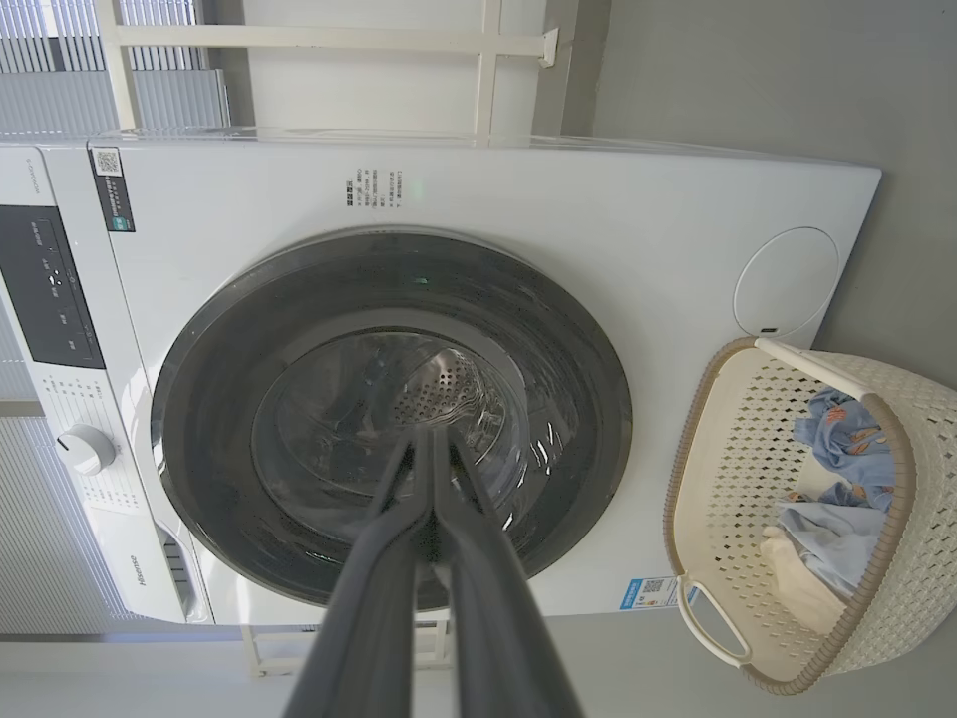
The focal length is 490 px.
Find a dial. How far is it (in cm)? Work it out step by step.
Location: (84, 450)
Edges: (70, 427), (100, 470)
Size in pixels = √((100 - 70)² + (470 - 427)²) = 52 px
Physical size ≈ 5.4 cm
Distance from the camera = focal length · physical size / size in pixels = 490 · 5.4 / 52 = 50.9 cm
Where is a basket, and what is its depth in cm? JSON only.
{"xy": [945, 450], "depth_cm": 30.5}
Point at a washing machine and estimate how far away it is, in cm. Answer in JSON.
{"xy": [576, 209], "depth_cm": 41.6}
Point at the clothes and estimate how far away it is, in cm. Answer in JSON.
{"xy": [836, 538], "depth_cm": 40.6}
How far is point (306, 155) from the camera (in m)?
0.387
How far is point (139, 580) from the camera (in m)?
0.603
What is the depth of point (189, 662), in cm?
219.2
